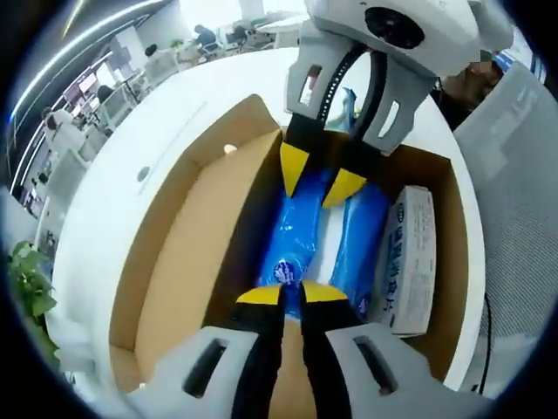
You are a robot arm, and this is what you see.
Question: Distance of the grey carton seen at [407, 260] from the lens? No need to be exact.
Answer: The camera is 10 centimetres from the grey carton seen at [407, 260].

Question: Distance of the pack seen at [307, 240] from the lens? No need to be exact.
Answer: The camera is 13 centimetres from the pack seen at [307, 240].

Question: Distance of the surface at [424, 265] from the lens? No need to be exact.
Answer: The camera is 10 centimetres from the surface at [424, 265].

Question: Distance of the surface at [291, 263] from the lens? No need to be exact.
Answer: The camera is 13 centimetres from the surface at [291, 263].

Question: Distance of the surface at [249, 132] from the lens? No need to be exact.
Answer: The camera is 16 centimetres from the surface at [249, 132].

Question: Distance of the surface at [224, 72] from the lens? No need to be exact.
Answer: The camera is 50 centimetres from the surface at [224, 72].

